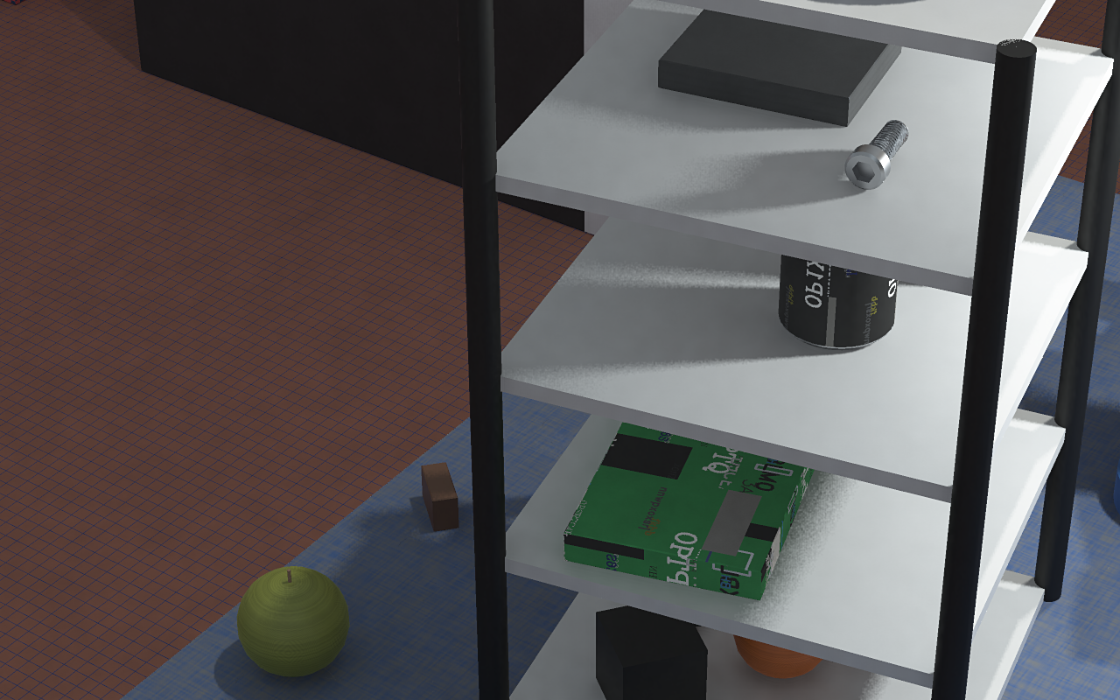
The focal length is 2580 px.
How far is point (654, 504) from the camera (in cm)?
168.7
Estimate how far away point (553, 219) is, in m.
3.523
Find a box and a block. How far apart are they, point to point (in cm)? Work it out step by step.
Box: pixel (775, 66), depth ≈ 158.2 cm
Block: pixel (439, 496), depth ≈ 194.0 cm
Offset in the image plane ≈ 36.1 cm
Depth offset = 194.0 − 158.2 = 35.8 cm
Straight-line distance = √(offset in the image plane² + depth offset²) = √(36.1² + 35.8²) = 50.8 cm
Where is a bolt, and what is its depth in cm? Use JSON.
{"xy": [876, 157], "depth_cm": 148.5}
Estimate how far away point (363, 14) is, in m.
3.550
